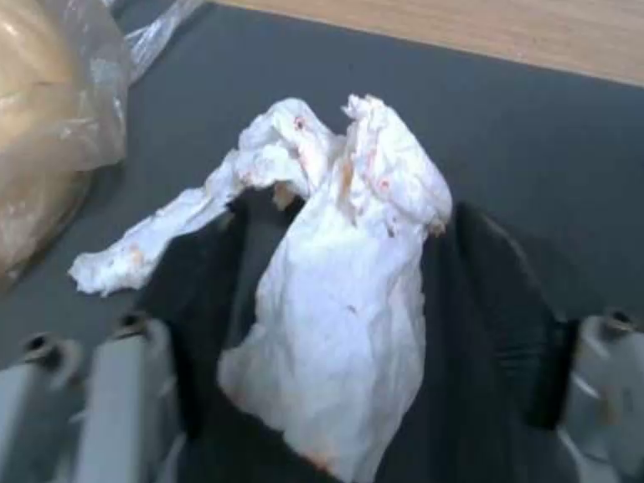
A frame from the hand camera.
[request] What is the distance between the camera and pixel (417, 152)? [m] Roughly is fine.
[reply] Maybe 0.11 metres.
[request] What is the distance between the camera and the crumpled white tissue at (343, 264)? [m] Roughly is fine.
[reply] Maybe 0.09 metres.
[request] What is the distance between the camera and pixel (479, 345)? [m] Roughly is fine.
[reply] Maybe 0.12 metres.
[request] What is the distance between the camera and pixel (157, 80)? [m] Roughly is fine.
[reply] Maybe 0.16 metres.
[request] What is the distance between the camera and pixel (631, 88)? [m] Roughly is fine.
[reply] Maybe 0.19 metres.
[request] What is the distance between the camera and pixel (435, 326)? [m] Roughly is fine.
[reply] Maybe 0.12 metres.
